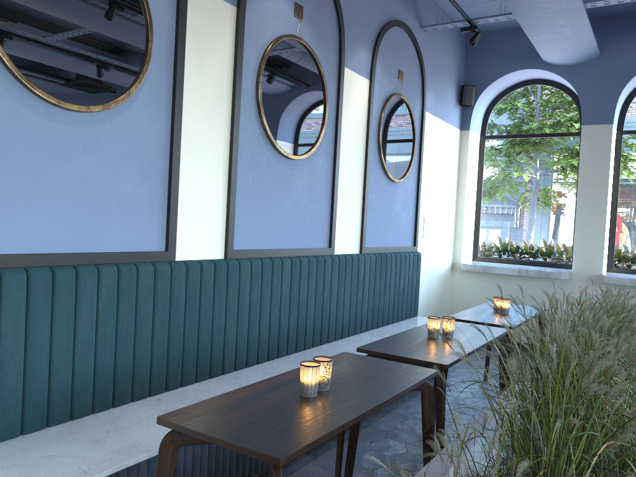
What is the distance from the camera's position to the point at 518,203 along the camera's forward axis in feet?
23.5

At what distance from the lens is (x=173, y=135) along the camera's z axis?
2951 mm

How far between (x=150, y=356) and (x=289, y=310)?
1.24 metres

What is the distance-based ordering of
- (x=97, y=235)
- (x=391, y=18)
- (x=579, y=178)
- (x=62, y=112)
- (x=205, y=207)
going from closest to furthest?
1. (x=62, y=112)
2. (x=97, y=235)
3. (x=205, y=207)
4. (x=391, y=18)
5. (x=579, y=178)

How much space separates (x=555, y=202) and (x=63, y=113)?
19.9 feet

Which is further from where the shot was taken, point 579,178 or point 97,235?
point 579,178

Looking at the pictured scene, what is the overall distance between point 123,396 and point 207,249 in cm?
95

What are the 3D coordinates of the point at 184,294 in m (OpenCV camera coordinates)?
(-0.73, 0.30, 3.02)

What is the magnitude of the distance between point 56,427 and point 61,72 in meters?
1.55

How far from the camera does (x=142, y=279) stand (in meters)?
2.77

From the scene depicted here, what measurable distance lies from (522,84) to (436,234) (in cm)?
237

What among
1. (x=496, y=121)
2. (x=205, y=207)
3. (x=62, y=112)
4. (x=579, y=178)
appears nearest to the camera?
(x=62, y=112)

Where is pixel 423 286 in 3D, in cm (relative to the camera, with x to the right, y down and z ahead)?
(121, 54, 628)

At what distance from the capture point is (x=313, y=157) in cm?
417

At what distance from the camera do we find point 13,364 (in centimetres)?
224

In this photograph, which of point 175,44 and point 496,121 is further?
point 496,121

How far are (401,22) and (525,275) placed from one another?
3140 mm

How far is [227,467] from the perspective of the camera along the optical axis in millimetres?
2649

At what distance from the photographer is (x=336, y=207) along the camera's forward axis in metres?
4.45

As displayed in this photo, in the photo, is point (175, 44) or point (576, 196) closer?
point (175, 44)

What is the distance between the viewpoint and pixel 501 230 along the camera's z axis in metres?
7.26

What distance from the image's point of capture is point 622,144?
652 cm

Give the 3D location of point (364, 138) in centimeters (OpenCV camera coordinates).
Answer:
(41, -88, 484)
